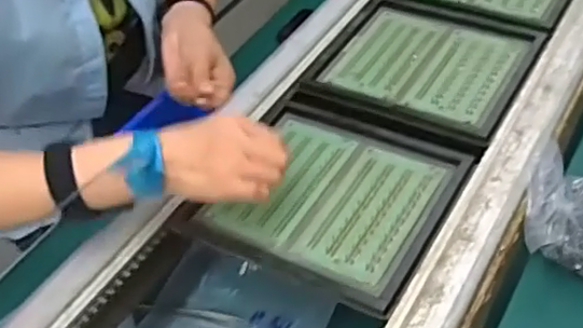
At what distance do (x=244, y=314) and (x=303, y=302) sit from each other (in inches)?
2.37

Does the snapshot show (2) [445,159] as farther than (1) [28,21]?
No

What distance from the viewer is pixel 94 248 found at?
0.600m

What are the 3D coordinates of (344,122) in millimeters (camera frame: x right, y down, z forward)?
(56, -42, 647)

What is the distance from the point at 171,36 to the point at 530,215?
0.435m

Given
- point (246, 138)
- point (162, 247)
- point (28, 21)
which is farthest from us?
point (28, 21)

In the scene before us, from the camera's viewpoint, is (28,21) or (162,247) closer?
(162,247)

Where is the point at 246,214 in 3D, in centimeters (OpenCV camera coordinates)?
(-3.8, 4.6, 59.7)

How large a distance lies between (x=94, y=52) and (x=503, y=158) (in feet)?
1.516

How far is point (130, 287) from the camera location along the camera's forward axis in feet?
1.929

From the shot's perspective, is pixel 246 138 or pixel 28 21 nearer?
pixel 246 138

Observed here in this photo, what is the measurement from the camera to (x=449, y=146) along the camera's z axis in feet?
1.935

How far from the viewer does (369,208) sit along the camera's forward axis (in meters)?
0.568

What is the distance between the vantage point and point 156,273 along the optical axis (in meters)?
0.608

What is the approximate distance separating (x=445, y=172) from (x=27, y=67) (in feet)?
1.469

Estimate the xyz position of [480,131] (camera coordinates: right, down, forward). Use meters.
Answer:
(0.184, -0.032, 0.597)

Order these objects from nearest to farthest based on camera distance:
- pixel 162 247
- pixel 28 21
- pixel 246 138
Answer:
1. pixel 246 138
2. pixel 162 247
3. pixel 28 21

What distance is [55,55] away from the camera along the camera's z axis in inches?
28.70

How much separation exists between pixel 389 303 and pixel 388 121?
21.3cm

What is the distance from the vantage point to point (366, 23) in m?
0.750

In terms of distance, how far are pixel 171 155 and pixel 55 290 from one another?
0.153 m

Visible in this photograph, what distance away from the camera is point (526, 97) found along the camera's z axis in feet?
1.987

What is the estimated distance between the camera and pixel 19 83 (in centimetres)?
73.8
